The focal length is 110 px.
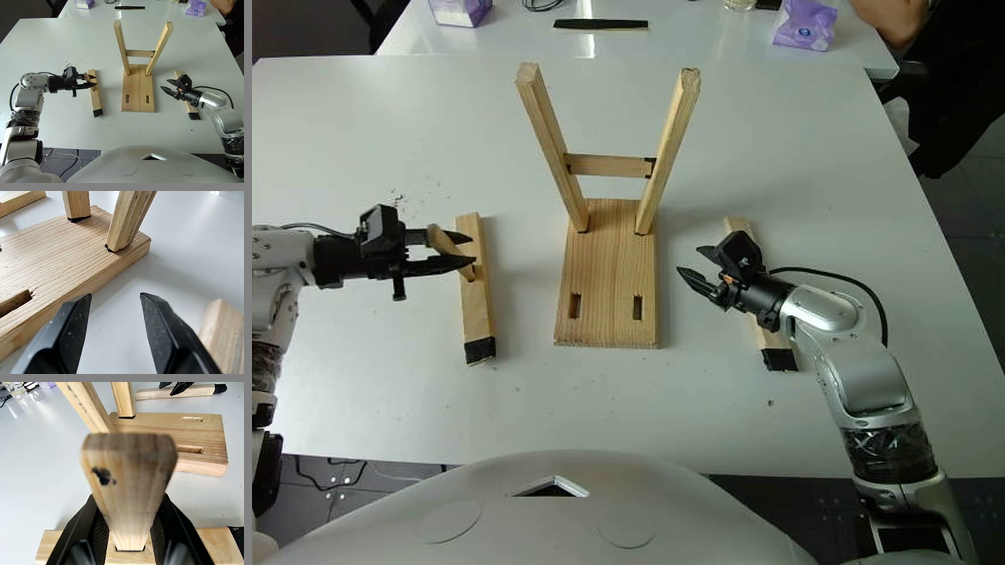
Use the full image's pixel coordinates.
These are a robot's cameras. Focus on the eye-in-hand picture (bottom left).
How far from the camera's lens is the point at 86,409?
0.445ft

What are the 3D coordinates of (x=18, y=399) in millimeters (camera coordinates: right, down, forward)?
(-530, -406, 562)

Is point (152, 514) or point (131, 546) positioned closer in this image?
point (152, 514)

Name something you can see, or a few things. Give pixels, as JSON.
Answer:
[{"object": "crossbar", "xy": [128, 492]}]

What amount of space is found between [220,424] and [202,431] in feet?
0.13

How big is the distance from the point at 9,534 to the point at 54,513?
6.9 centimetres

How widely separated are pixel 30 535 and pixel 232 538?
0.24 meters

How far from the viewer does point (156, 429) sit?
21.8 centimetres

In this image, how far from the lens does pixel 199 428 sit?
0.658ft

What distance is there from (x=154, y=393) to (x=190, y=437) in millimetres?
224

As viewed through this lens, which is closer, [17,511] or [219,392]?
[17,511]

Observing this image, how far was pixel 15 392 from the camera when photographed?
1.770ft

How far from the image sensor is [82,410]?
13.6 cm

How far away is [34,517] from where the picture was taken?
0.17 meters

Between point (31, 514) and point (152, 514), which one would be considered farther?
point (31, 514)

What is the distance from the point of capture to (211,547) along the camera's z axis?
0.10 meters

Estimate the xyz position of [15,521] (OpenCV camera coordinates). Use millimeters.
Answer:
(-168, 63, 175)

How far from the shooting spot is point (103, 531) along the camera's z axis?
6.8 centimetres
